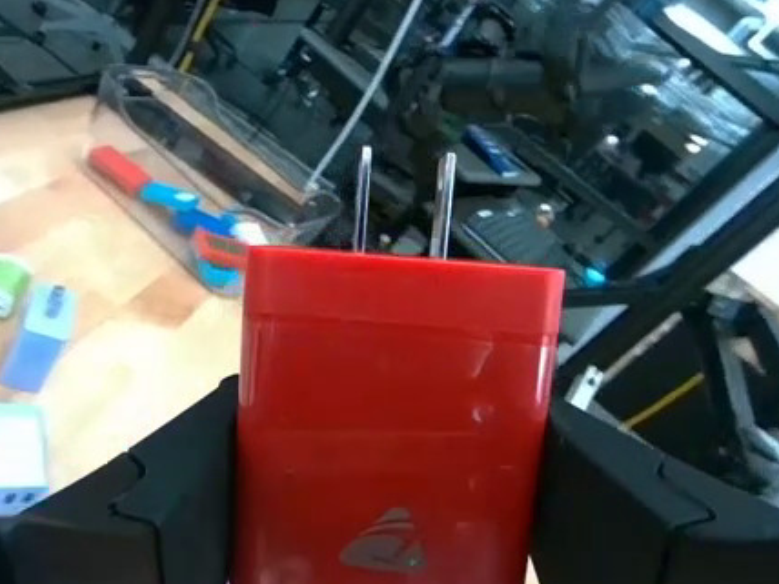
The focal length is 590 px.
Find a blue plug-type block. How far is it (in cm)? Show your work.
Location: (50, 315)
Endpoints: (19, 390), (63, 286)
Span in the image = sqrt((63 - 19)^2 + (390 - 286)^2) = 113 px
Actual span ≈ 7.4 cm
Depth = focal length * actual span / span in the image = 590 * 7.4 / 113 = 38.6 cm
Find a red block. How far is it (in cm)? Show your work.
Location: (397, 344)
Endpoints: (239, 429), (538, 452)
Span in the image = sqrt((538 - 239)^2 + (452 - 429)^2) = 300 px
Actual span ≈ 4.3 cm
Depth = focal length * actual span / span in the image = 590 * 4.3 / 300 = 8.5 cm
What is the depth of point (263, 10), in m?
3.543
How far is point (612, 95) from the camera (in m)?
0.548
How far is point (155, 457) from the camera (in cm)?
7.2
